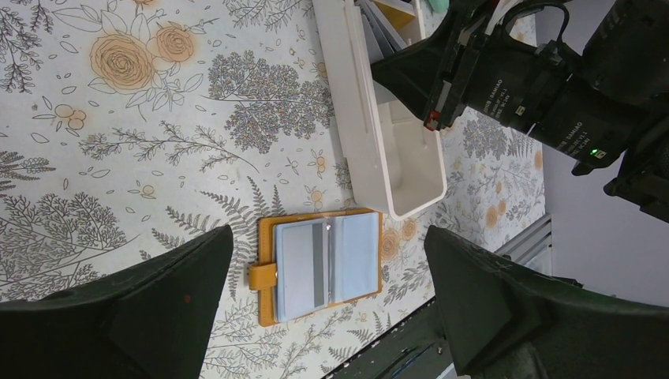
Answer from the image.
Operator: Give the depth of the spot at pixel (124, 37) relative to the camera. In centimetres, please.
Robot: 24 cm.
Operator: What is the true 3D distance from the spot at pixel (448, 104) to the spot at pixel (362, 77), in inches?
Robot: 3 in.
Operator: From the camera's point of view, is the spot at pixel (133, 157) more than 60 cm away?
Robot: No.
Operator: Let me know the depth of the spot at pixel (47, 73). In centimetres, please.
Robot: 22 cm.
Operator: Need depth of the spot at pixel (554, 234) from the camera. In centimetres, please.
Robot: 76 cm.
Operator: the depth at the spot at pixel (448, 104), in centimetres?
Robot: 26 cm.
